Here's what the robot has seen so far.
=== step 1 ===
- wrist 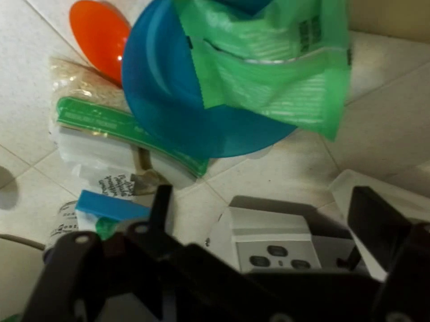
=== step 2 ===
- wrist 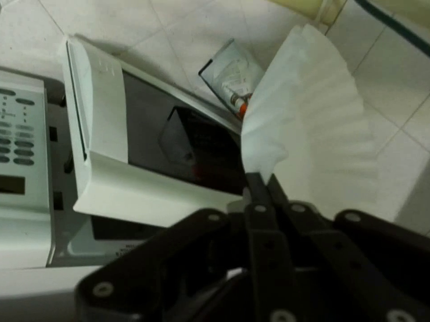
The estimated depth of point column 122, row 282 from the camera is 3.4 inches.
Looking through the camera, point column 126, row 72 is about 15.5 inches away.
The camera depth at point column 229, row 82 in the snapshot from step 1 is 8.5 inches.
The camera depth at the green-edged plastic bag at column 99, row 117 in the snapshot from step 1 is 8.2 inches.
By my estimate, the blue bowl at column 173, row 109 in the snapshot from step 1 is 9.4 inches from the camera.
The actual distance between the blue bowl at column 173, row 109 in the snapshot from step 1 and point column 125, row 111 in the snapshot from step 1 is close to 1.5 inches.
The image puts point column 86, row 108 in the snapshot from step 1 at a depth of 8.2 inches.
